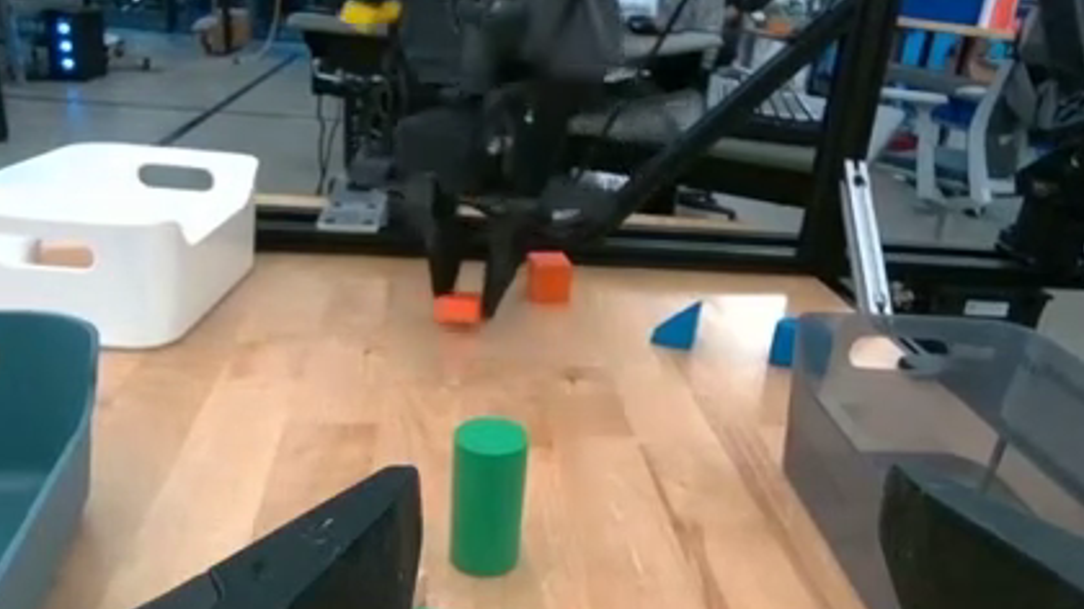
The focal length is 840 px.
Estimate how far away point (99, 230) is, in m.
0.45
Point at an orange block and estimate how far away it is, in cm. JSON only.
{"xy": [548, 261], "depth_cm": 63.3}
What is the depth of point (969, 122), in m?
3.35
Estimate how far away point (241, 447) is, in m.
0.41
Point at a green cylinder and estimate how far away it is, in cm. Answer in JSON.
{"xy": [491, 439], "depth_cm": 32.9}
